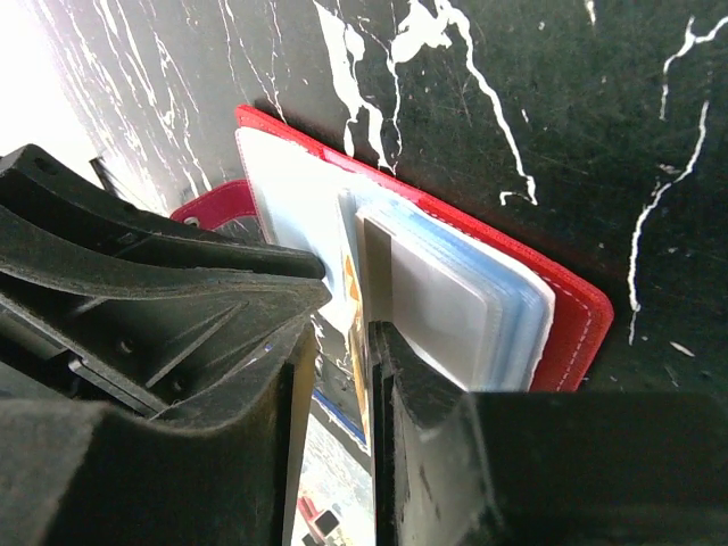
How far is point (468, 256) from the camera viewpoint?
0.384 feet

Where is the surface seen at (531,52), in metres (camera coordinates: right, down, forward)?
(0.032, -0.043, 0.085)

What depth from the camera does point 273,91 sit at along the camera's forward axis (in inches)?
6.46

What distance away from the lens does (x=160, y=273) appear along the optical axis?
15.6 centimetres

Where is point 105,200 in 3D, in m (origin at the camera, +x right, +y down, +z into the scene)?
(-0.099, -0.029, 0.170)

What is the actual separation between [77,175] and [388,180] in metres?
0.121

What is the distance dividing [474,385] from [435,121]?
7.9 cm

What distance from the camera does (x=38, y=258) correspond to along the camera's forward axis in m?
0.132

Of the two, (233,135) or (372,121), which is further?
(233,135)

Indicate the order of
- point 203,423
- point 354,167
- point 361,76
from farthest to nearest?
point 354,167
point 361,76
point 203,423

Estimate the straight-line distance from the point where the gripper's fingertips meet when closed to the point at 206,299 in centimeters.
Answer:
5.6

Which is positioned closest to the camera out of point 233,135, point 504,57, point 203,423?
point 203,423

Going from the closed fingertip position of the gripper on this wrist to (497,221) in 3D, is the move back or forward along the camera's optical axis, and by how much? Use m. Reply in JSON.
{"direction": "back", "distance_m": 0.036}

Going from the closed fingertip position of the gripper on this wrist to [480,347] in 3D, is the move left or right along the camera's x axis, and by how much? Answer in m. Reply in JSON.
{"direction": "right", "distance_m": 0.041}

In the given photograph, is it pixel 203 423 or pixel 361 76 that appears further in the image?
pixel 361 76

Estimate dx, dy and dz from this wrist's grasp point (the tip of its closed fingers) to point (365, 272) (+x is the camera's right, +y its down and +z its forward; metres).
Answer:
(0.008, -0.019, 0.012)

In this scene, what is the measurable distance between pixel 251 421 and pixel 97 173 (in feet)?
2.366

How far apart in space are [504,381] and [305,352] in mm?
58

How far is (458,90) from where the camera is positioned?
102mm

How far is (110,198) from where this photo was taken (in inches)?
6.81

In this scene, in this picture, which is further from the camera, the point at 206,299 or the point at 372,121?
the point at 206,299

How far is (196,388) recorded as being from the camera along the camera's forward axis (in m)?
0.185

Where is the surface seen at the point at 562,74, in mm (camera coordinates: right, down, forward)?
(37, -38, 82)

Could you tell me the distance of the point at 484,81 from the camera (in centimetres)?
9.6

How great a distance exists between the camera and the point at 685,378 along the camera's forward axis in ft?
0.313

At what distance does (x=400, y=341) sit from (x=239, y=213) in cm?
13.7
